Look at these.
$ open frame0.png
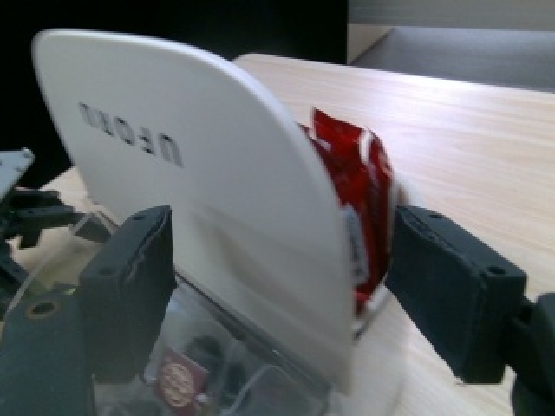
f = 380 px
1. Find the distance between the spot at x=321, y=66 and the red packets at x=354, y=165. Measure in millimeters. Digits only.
453
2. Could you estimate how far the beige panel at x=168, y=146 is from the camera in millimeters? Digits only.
111
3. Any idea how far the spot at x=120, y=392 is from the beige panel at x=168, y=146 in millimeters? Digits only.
108
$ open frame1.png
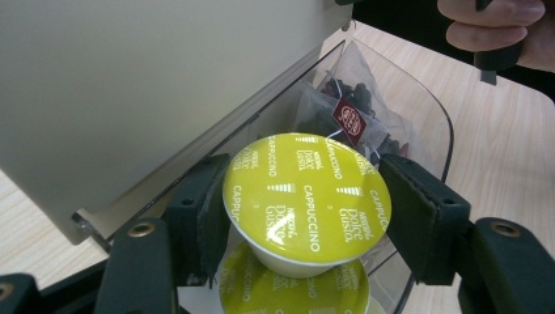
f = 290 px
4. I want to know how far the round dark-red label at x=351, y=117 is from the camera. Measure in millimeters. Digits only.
142
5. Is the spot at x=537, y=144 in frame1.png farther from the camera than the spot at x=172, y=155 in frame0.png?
yes
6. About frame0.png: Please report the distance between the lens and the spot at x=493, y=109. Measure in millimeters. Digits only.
384
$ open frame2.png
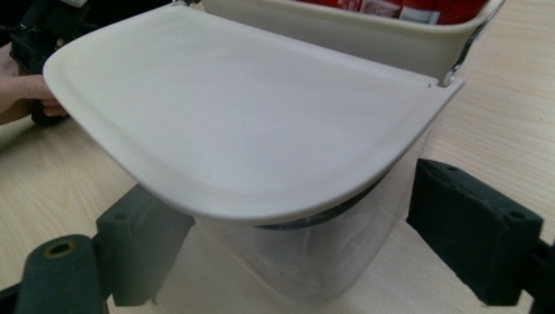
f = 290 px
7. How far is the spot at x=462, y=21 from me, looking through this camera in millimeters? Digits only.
92
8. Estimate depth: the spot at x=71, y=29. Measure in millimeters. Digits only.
264
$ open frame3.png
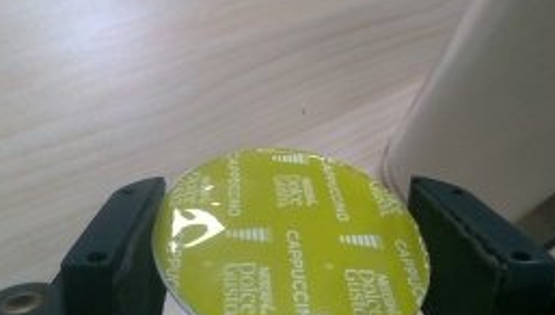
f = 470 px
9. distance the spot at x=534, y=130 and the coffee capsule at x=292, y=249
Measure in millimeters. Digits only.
117
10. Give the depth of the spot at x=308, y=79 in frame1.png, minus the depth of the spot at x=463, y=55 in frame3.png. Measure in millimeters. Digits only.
-23
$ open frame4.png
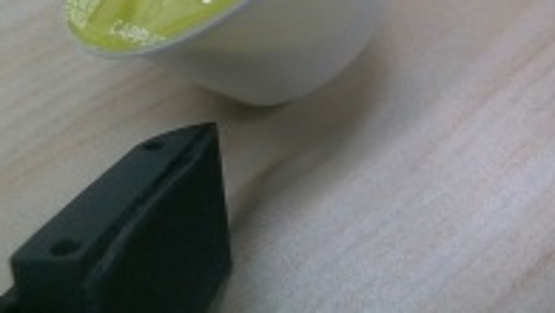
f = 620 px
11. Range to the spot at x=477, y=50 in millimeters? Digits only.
119
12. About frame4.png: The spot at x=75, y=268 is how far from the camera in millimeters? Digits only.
65
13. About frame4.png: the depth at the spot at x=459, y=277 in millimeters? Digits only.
101
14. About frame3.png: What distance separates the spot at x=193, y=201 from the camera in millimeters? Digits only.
86
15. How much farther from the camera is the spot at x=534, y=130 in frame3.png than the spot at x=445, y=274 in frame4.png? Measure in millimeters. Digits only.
58
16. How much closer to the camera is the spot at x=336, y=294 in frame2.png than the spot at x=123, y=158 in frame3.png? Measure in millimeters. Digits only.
42
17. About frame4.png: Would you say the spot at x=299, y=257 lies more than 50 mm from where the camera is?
yes
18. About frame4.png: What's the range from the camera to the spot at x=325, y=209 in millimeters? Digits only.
111
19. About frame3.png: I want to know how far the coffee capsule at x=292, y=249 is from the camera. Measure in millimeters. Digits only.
79
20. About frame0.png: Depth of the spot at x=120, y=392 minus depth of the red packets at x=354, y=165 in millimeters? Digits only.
26
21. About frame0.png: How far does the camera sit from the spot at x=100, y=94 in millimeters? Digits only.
124
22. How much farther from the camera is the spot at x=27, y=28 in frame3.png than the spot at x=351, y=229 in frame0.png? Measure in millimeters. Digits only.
122
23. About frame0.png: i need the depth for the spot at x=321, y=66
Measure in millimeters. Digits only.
537
